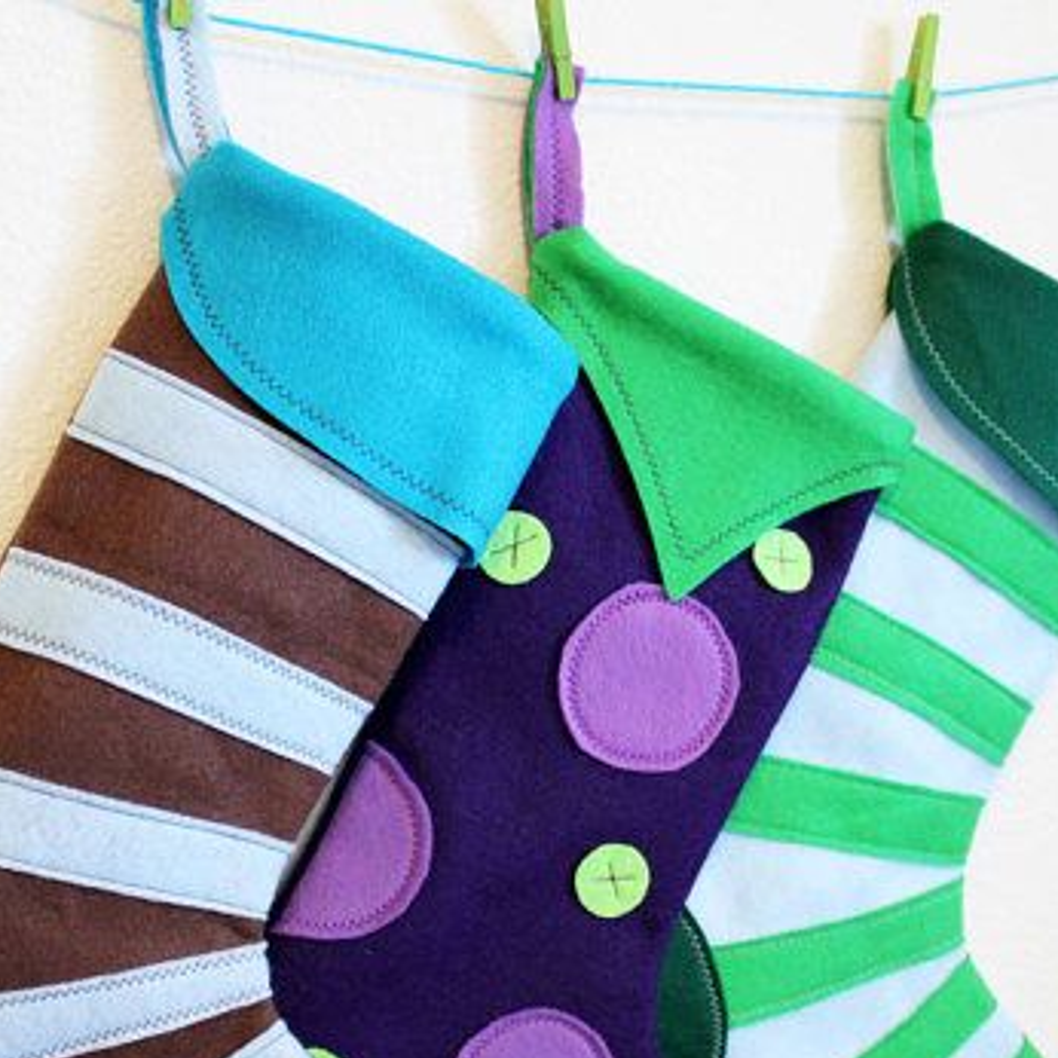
<question>Find the real distance, not the image one, between the green and white striped stocking seen at x=921, y=765 and the christmas stocking seen at x=594, y=821. Give it in centimeters.</question>
<answer>Looks like 13.6 cm.</answer>
<question>distance from the green clothespin seen at x=924, y=65 to the spot at pixel x=1050, y=490 in centimeters?</question>
<answer>16.1 cm or so.</answer>
<question>Range to the green clothespin seen at x=924, y=65 in centimeters?</question>
<answer>I'd say 102.0 cm.</answer>
<question>the depth at the green and white striped stocking seen at x=921, y=765 in centimeters?</question>
<answer>Depth: 102.2 cm.</answer>
<question>In this image, is the spot at pixel x=729, y=484 over 220 cm away from the camera?</question>
<answer>no</answer>
